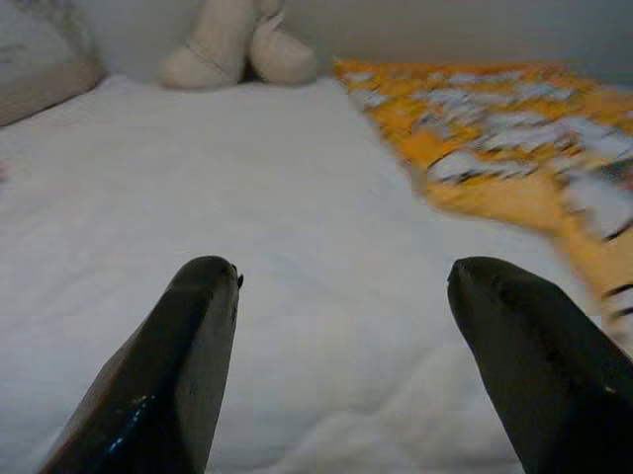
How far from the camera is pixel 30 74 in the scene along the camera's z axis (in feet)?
3.022

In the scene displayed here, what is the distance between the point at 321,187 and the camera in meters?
0.580

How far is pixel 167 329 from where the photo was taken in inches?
2.62

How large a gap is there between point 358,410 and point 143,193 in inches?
16.57

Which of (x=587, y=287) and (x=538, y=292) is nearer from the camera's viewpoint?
(x=538, y=292)

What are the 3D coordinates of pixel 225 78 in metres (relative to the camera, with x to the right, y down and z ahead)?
(-0.257, -0.440, 1.143)

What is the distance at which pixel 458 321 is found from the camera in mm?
103

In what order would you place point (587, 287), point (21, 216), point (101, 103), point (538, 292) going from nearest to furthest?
point (538, 292), point (587, 287), point (21, 216), point (101, 103)

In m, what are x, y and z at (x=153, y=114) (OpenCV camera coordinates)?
(-0.367, -0.271, 0.912)

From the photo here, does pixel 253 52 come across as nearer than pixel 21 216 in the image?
No

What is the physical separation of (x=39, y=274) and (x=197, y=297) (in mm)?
424

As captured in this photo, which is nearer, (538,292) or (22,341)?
(538,292)

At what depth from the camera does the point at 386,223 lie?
493 mm

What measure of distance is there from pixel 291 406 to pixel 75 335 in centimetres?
19.8

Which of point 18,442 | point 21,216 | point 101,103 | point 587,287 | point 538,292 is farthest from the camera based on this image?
point 101,103

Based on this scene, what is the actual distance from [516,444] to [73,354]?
0.358 metres

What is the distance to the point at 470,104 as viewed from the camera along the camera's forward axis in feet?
3.027

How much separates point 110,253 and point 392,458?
0.348m

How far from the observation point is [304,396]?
31.5 centimetres

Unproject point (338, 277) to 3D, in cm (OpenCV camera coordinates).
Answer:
(2.3, 4.5, 40.4)

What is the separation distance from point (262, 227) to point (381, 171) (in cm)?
23.3

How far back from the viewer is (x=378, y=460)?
11.75 inches

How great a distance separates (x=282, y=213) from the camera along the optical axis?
51.5 cm
